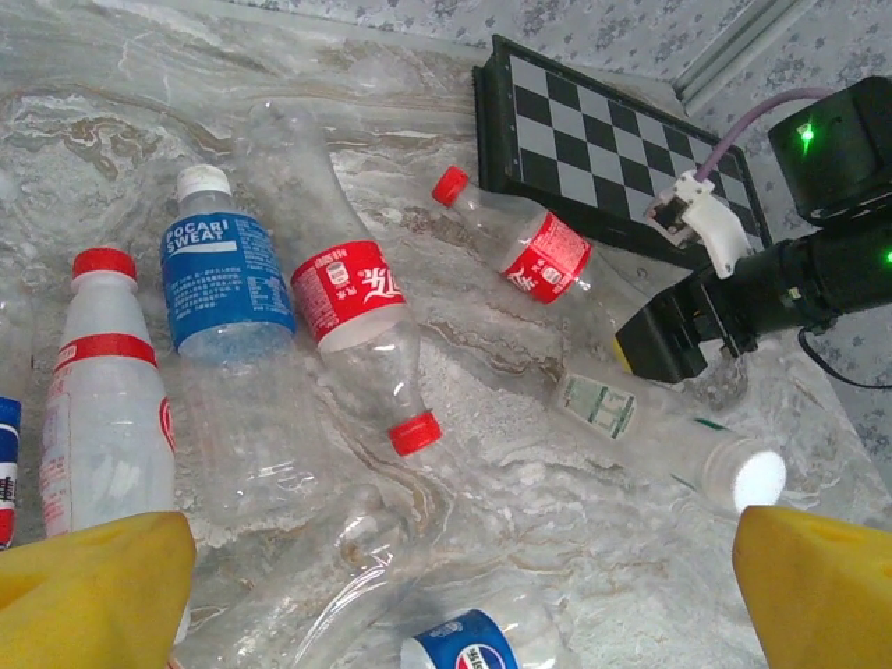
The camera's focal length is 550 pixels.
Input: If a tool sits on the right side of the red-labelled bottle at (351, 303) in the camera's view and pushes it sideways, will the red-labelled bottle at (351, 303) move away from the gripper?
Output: yes
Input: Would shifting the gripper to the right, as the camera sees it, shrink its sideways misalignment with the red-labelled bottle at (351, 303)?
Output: no
